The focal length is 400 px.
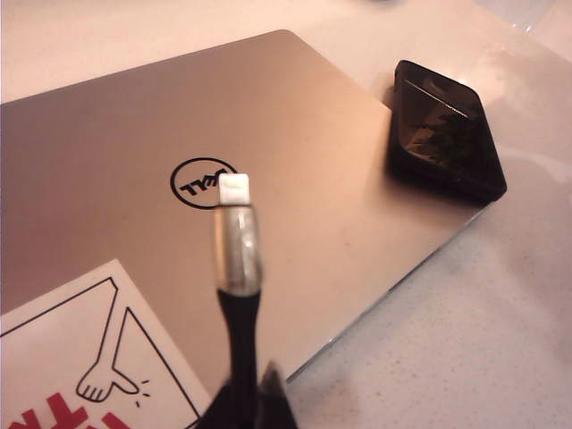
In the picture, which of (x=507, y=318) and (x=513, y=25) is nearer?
(x=507, y=318)

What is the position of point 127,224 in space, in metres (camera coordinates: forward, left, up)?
(0.209, 0.085, -0.005)

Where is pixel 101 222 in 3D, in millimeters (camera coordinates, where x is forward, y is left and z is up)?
(207, 97, -4)

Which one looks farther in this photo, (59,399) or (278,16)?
(278,16)

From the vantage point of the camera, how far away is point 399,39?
0.431 meters

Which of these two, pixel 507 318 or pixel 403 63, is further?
pixel 403 63

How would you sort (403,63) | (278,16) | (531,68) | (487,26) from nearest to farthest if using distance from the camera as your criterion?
1. (403,63)
2. (278,16)
3. (531,68)
4. (487,26)

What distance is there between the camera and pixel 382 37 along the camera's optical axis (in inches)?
16.79

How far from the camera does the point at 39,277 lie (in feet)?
0.604

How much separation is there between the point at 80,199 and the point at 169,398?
0.369 feet

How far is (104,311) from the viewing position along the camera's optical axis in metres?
0.181

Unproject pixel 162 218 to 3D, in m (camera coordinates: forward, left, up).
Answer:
(0.216, 0.070, -0.002)

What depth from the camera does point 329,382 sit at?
0.203 metres

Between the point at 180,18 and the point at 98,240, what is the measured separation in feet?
0.850

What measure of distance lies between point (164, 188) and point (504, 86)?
0.363m

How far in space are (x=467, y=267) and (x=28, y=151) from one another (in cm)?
27.1

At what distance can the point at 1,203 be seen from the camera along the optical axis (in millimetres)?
202

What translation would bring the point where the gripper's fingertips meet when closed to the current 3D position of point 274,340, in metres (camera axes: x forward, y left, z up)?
(0.093, -0.001, -0.020)

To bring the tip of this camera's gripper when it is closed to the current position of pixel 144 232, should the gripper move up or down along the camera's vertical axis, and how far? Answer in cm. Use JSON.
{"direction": "up", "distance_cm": 2.9}

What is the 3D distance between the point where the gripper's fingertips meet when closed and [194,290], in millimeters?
107

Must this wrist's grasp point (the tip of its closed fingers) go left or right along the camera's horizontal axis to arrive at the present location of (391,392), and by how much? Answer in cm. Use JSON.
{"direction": "right", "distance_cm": 5.9}

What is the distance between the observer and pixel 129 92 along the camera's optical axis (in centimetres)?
26.8

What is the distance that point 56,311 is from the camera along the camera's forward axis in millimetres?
177

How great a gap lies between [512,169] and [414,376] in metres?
0.209

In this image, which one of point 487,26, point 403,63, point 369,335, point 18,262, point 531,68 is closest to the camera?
point 18,262

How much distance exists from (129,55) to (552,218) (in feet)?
1.157

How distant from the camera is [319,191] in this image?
249 millimetres
